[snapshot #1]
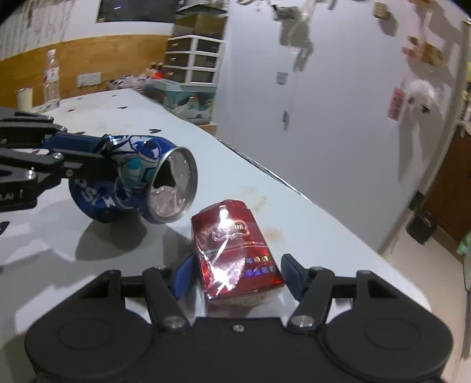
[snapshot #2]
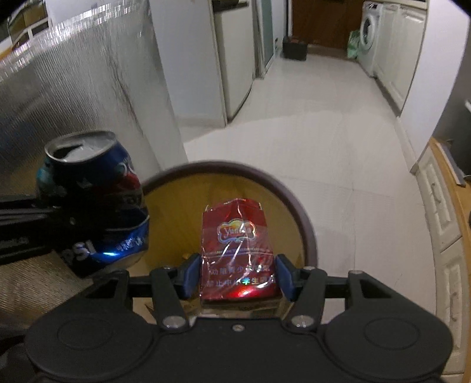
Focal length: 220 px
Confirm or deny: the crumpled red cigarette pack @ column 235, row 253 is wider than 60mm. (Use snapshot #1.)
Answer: no
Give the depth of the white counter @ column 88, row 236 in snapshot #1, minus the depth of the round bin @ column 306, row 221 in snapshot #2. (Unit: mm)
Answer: -54mm
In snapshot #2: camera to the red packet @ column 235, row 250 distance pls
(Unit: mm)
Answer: 132mm
